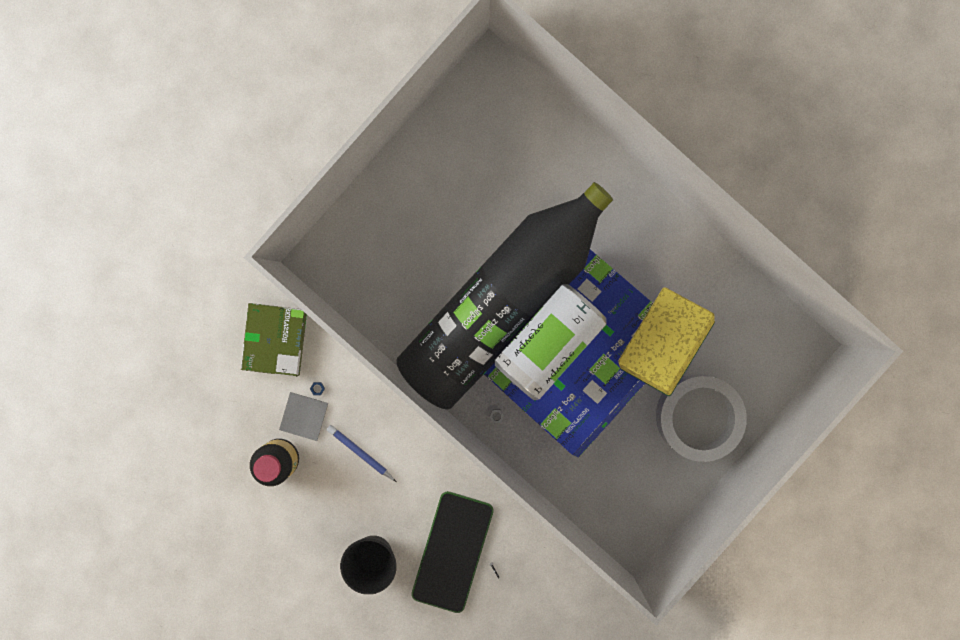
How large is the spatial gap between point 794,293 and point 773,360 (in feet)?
0.32

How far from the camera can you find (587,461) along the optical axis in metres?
1.68

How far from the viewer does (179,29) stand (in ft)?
5.47

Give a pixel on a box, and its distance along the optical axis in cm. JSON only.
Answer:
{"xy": [273, 339], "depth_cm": 164.7}

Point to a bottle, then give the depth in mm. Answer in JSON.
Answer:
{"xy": [501, 299], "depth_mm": 1509}

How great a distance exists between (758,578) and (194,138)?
2.924 feet

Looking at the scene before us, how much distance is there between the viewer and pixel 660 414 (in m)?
1.63

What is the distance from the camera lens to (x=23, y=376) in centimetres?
167.6

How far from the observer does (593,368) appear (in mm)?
1583

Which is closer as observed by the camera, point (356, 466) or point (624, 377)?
point (624, 377)

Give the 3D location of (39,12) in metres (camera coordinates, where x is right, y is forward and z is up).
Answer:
(-0.546, 1.668, 0.381)

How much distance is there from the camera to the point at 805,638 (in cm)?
168.2

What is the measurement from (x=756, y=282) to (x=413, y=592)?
575 millimetres

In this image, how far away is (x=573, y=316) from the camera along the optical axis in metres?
1.47

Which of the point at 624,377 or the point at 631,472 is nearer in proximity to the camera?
the point at 624,377

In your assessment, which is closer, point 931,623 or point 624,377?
point 624,377

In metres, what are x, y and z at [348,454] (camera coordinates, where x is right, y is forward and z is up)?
(-0.164, 1.678, -0.168)

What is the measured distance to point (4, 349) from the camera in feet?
5.50

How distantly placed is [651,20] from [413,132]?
1.070ft
